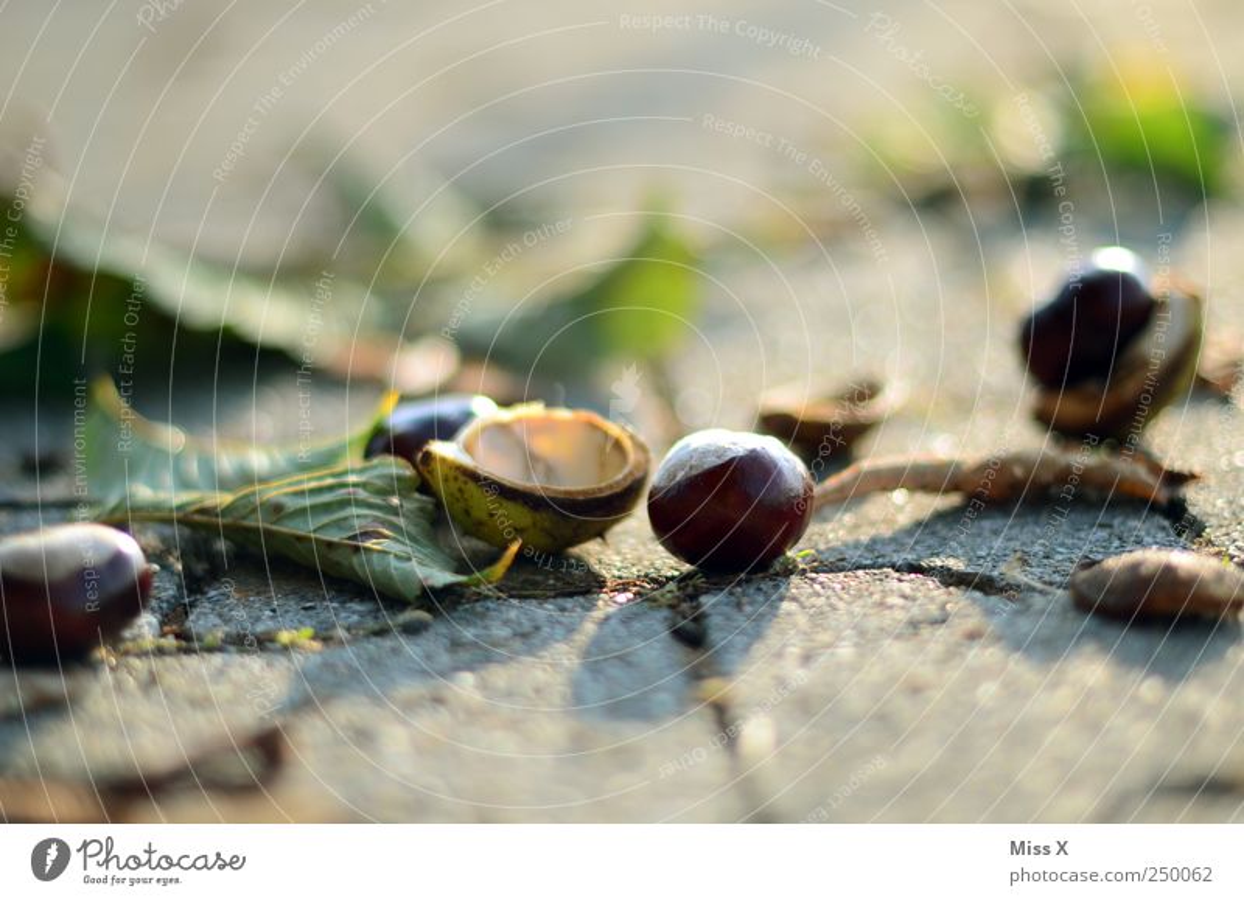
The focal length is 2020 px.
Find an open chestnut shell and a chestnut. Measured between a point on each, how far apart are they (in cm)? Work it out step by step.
Open chestnut shell: pixel (538, 477), depth ≈ 42.2 cm
Chestnut: pixel (730, 501), depth ≈ 38.1 cm
Difference in the image plane ≈ 3.8 cm
Depth difference = 42.2 − 38.1 = 4.1 cm
Total distance = √(difference in the image plane² + depth difference²) = √(3.8² + 4.1²) = 5.6 cm
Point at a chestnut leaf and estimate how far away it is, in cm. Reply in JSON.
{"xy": [339, 526], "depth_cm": 39.2}
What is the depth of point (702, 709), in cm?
35.0
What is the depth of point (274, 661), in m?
0.37
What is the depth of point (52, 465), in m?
0.49
